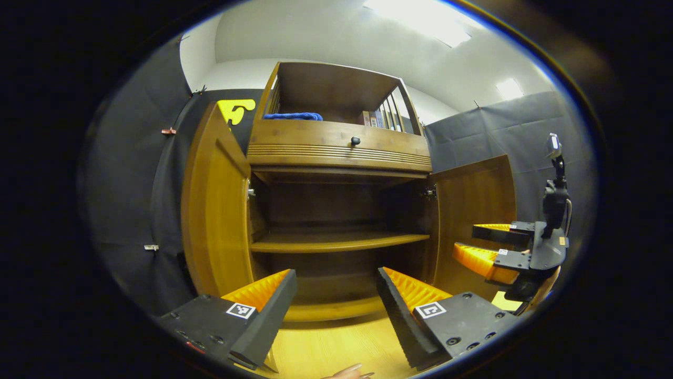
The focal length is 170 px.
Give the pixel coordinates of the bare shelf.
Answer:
(337, 240)

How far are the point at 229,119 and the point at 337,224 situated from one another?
0.916 meters

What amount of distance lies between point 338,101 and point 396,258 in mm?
955

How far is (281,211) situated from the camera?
75.2cm

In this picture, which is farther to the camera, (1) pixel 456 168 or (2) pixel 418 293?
(1) pixel 456 168

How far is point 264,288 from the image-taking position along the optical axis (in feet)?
0.332

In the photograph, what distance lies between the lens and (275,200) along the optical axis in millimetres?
750

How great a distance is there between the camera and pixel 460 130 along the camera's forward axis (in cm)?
96.0

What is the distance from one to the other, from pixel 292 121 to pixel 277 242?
0.399 meters

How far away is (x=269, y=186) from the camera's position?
2.367ft

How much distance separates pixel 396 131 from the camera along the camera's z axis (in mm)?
484

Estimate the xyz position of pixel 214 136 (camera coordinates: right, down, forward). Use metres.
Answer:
(-0.136, -0.073, 0.145)

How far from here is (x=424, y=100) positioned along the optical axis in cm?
172.2

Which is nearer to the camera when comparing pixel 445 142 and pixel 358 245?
pixel 358 245

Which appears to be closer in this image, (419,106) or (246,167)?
(246,167)

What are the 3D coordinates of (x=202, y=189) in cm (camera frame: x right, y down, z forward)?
(-13.5, -0.4, 13.2)

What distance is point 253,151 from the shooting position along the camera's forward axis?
15.04 inches

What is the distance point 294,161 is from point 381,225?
0.602 metres
